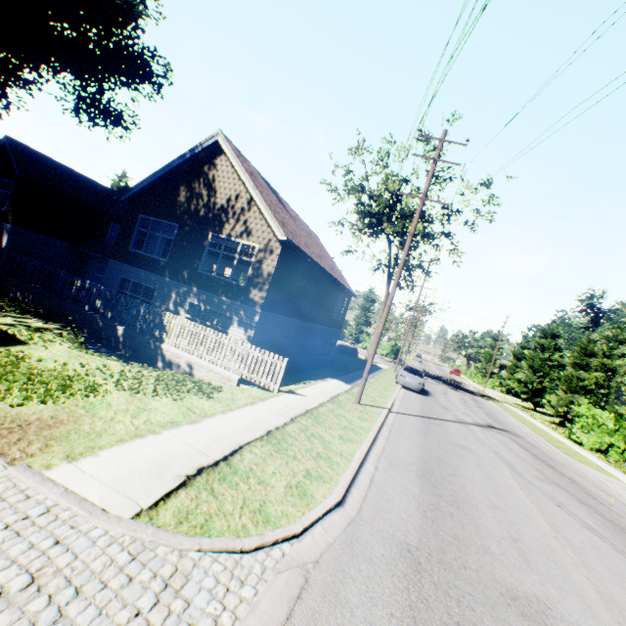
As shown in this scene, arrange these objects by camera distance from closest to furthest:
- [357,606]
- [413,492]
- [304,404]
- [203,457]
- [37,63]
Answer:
[357,606], [203,457], [413,492], [304,404], [37,63]

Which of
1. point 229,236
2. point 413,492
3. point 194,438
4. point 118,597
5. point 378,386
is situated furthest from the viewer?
point 378,386

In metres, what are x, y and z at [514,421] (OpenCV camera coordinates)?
(15.94, 8.53, 24.70)

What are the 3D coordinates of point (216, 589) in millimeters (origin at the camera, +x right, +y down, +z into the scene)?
(-990, 2838, 3215)

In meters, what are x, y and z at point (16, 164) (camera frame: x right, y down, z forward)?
(-19.59, -9.78, 20.66)

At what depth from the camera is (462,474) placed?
894 centimetres

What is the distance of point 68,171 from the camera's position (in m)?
24.9

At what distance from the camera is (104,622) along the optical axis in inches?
103

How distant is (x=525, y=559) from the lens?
566 centimetres

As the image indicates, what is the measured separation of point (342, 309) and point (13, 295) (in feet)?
69.7

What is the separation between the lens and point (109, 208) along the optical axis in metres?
25.2

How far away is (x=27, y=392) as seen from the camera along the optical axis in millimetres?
5758

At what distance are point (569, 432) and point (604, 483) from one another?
1188cm

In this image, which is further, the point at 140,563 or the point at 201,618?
the point at 140,563

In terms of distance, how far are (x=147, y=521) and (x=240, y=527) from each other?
1125 millimetres

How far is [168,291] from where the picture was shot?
16.1 metres

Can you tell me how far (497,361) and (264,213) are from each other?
241 feet

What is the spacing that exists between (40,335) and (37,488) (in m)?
7.01

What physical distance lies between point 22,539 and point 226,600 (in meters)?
2.09

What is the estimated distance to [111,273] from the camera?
692 inches

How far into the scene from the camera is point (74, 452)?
450cm

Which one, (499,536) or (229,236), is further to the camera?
(229,236)

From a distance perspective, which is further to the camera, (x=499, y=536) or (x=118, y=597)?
(x=499, y=536)
